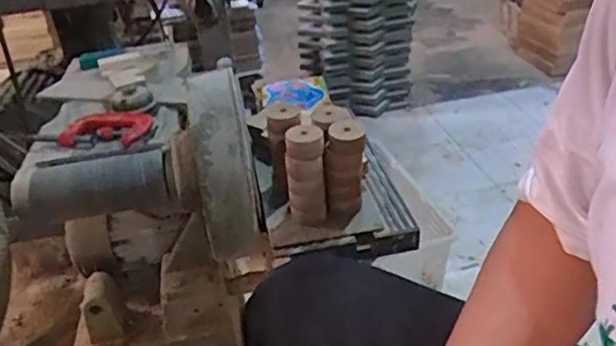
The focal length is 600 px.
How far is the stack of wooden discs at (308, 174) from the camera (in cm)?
62.9
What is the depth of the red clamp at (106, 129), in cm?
80.5
